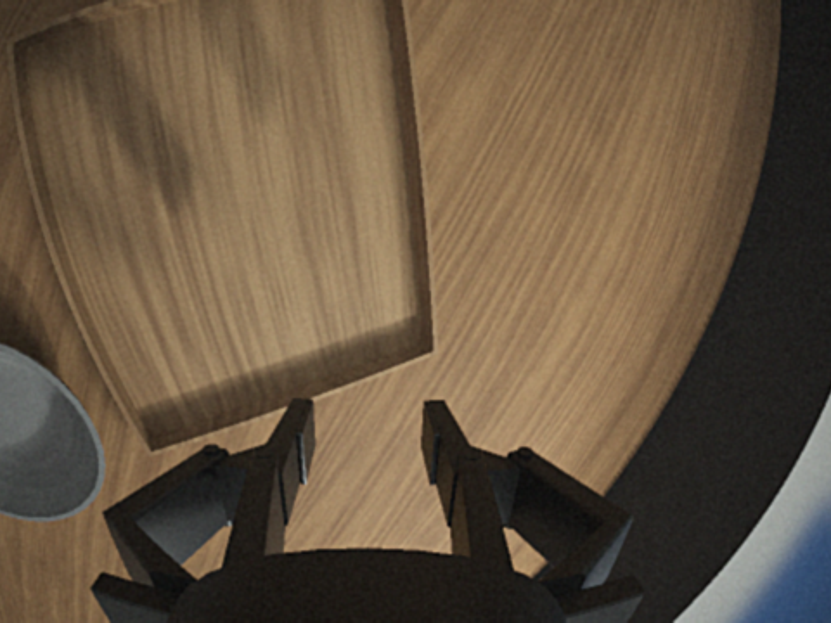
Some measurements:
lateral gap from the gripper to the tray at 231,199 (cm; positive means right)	-5.5
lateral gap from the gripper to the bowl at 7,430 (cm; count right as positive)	-17.9
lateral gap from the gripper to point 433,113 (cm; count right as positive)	+3.1
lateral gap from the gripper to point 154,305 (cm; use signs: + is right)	-9.0
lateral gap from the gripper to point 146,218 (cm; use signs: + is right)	-8.7
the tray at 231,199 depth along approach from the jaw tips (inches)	0.9
